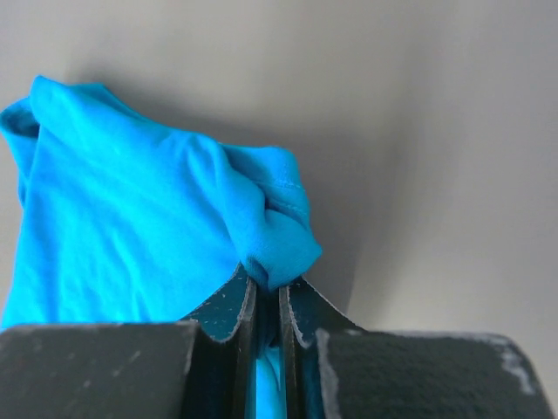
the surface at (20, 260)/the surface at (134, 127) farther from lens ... the surface at (20, 260)
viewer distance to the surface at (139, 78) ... 19.9 centimeters
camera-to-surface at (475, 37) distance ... 14.7 centimeters
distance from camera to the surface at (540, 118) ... 14.5 centimeters
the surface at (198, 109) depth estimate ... 19.2 centimeters
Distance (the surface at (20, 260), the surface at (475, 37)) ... 27.2 centimeters
